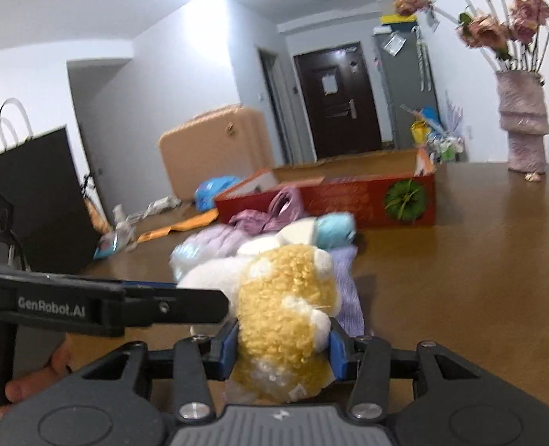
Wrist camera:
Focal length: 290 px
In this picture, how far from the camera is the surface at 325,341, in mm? It's about 113 millimetres away.
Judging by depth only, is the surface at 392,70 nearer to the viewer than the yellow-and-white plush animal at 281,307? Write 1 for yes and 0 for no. 0
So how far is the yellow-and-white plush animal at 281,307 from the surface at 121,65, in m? 4.285 metres or so.
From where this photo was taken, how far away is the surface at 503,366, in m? Close to 0.126 metres.
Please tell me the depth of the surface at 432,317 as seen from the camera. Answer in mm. Depth: 193 millimetres.
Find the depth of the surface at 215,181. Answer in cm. Looks like 69.7 centimetres.
